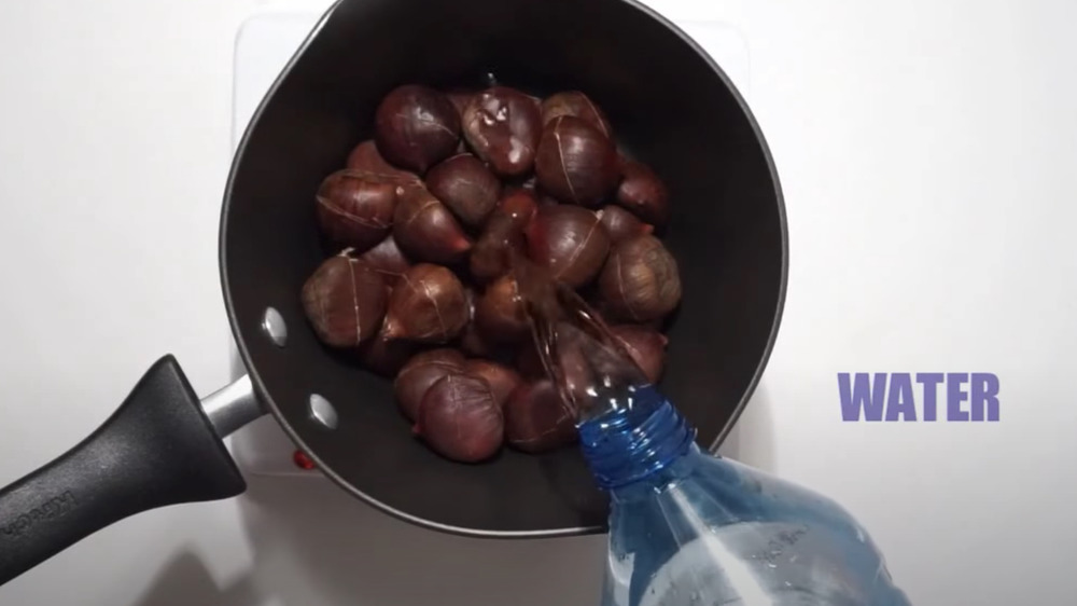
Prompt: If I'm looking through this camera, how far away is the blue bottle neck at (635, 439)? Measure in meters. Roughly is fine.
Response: 0.41 m

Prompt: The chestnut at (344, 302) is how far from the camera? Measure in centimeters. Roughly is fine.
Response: 48 cm

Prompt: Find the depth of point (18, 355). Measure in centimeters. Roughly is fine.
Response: 53 cm

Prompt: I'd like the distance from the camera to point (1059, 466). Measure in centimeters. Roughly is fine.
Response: 56 cm

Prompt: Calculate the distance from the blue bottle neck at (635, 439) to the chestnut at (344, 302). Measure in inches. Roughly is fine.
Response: 5 in

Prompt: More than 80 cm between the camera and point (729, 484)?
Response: nope

